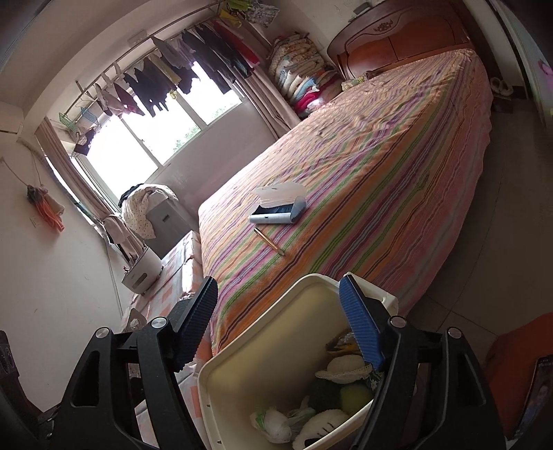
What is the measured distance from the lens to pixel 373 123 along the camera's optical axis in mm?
500

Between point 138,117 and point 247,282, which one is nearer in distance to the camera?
point 247,282

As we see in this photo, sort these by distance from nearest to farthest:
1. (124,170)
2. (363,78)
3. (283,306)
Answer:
1. (283,306)
2. (363,78)
3. (124,170)

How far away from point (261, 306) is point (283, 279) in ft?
0.172

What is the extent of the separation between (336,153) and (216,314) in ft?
1.498

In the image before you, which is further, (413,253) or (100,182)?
(100,182)

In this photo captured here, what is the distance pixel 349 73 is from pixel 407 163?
2.075 metres

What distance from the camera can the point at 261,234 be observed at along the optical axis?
1.337ft

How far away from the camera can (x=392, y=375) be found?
45mm

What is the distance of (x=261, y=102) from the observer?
8.014ft

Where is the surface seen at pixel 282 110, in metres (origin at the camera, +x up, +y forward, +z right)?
(1.492, 2.447, 0.059)

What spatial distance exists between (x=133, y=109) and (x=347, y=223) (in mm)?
2555

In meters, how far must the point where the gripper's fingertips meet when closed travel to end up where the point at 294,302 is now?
0.130

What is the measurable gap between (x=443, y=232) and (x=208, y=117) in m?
2.878

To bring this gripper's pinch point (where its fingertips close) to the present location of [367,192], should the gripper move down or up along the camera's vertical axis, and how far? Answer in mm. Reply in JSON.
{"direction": "up", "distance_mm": 95}

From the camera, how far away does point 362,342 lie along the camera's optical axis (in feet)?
0.246

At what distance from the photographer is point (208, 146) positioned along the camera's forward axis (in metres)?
2.522

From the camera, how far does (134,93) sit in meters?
1.644

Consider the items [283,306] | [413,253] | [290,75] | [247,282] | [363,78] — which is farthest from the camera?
[290,75]

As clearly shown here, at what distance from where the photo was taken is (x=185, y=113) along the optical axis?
2346 millimetres

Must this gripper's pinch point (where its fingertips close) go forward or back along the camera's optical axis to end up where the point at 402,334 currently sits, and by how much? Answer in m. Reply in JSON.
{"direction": "back", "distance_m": 0.067}

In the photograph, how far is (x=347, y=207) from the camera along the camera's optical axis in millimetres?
333

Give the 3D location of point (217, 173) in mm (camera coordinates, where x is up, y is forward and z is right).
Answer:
(691, 2623, -780)

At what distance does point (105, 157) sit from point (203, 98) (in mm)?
1560

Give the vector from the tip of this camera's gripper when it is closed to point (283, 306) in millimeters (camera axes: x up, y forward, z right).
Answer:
(-59, 114, 7)

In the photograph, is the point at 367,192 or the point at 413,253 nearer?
the point at 367,192

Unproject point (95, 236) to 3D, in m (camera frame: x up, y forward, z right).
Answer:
(-0.080, 1.258, -1.479)
